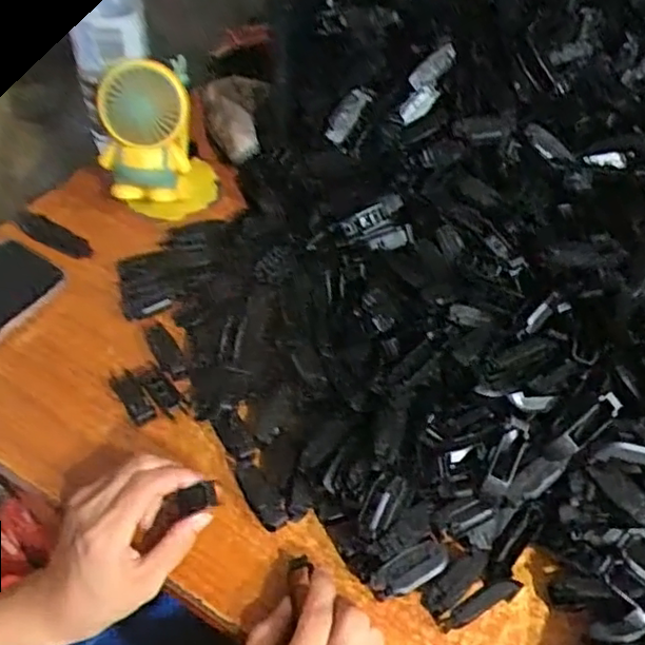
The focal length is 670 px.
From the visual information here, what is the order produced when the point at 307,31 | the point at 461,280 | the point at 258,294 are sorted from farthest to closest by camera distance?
the point at 307,31
the point at 258,294
the point at 461,280

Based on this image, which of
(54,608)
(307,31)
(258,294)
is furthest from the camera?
(307,31)

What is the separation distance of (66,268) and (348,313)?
0.25 metres

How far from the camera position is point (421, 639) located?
40.2 centimetres

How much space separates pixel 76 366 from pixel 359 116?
297 mm

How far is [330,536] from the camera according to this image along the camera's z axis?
438 millimetres

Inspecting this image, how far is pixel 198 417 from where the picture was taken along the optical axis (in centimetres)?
48.3

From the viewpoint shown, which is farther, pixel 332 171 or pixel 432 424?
pixel 332 171

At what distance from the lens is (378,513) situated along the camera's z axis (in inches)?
16.03

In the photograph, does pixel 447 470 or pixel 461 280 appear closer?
pixel 447 470

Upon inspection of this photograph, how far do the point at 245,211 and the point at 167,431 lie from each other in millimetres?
235

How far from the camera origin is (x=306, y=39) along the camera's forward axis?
62.4 centimetres

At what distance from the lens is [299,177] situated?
1.963 feet

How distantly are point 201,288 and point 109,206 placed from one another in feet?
0.51

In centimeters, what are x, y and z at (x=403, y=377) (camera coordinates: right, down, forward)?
(5.5, 3.8, 45.6)

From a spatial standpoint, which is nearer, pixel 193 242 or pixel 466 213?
pixel 466 213

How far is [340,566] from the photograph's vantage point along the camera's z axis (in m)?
0.43

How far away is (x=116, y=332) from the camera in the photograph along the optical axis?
0.54m

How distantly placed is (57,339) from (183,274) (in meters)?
0.11

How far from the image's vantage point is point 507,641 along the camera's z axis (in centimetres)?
40.4

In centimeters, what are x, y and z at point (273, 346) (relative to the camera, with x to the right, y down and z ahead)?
(-3.7, 1.8, 50.6)

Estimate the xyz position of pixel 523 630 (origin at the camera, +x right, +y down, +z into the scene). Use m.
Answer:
(0.123, 0.188, 0.409)

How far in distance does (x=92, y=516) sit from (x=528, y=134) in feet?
1.36
